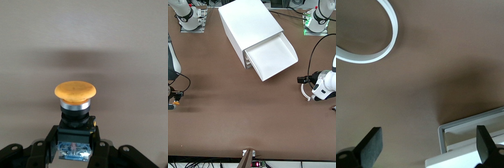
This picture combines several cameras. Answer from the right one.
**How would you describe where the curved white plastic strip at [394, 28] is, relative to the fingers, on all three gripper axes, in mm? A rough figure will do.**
left 81, up 127 and forward 174

